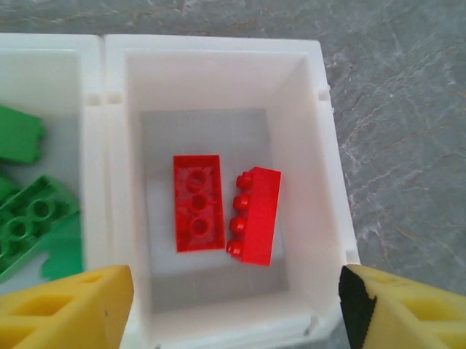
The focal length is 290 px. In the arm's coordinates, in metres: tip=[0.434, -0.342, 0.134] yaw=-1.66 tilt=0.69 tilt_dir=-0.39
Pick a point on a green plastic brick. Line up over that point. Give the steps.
Green plastic brick: at (22, 130)
Going straight down, the gripper lands at: (196, 256)
Gap right in the picture: about -0.114 m
Gap up in the picture: about 0.080 m
Picture right, in the arm's axes = (cos(yaw), sin(yaw)) = (cos(-1.66), sin(-1.66)) = (-0.089, -0.996)
Picture up, in the arm's axes = (-sin(yaw), cos(yaw)) = (0.996, -0.089)
Move = gap right * picture right + gap up * picture up = -0.114 * (-0.089, -0.996) + 0.080 * (0.996, -0.089) = (0.090, 0.106) m
Goal = tip + move = (0.434, -0.342) + (0.090, 0.106) = (0.524, -0.236) m
Distance to move = sqrt(0.090^2 + 0.106^2) = 0.139 m
Already lined up (within 0.02 m)? 0.139 >= 0.02, so no
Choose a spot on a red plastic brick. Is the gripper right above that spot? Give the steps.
Red plastic brick: at (199, 222)
Going straight down, the gripper lands at: (196, 256)
Gap right in the picture: about 0.000 m
Gap up in the picture: about 0.023 m
Picture right, in the arm's axes = (cos(yaw), sin(yaw)) = (cos(-1.66), sin(-1.66)) = (-0.089, -0.996)
Picture up, in the arm's axes = (-sin(yaw), cos(yaw)) = (0.996, -0.089)
Move = gap right * picture right + gap up * picture up = 0.000 * (-0.089, -0.996) + 0.023 * (0.996, -0.089) = (0.023, -0.002) m
Goal = tip + move = (0.434, -0.342) + (0.023, -0.002) = (0.457, -0.344) m
Distance to move = sqrt(0.023^2 + (-0.002)^2) = 0.023 m
Lined up (within 0.02 m)? 0.023 >= 0.02, so no
